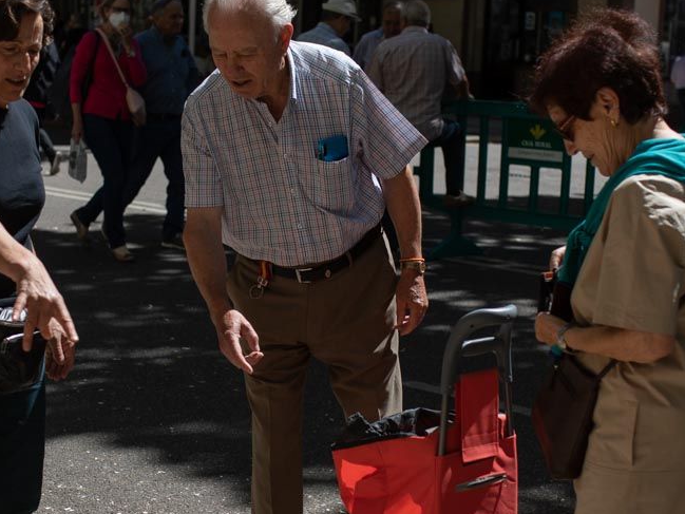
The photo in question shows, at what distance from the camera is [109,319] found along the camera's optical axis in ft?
29.0

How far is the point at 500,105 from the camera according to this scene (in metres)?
12.1

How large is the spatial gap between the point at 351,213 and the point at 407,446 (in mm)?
889

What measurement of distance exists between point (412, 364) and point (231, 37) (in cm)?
431

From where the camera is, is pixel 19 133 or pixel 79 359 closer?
pixel 19 133

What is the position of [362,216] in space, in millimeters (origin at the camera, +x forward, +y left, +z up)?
(4291, -56, 112)

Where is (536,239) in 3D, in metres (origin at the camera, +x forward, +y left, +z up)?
(12.82, -1.62, 0.15)

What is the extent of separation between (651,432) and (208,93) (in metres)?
1.68

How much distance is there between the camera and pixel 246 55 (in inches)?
155

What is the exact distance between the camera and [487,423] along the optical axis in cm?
371

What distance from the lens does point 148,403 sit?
275 inches

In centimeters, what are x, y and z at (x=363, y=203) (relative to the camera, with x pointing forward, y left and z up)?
(431, -6, 15)

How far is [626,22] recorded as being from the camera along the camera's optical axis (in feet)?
10.8

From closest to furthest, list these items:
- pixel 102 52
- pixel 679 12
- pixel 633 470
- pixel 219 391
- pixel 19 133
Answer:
1. pixel 633 470
2. pixel 19 133
3. pixel 219 391
4. pixel 102 52
5. pixel 679 12

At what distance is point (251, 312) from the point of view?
433 centimetres

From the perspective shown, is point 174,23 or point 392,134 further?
point 174,23

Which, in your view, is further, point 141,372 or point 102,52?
point 102,52

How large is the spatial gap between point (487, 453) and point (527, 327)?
5437 mm

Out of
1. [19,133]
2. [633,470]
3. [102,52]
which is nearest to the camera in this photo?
[633,470]

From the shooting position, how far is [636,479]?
3160 millimetres

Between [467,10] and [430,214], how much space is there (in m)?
21.3

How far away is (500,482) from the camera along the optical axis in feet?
12.3

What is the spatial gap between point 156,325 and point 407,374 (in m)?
1.68
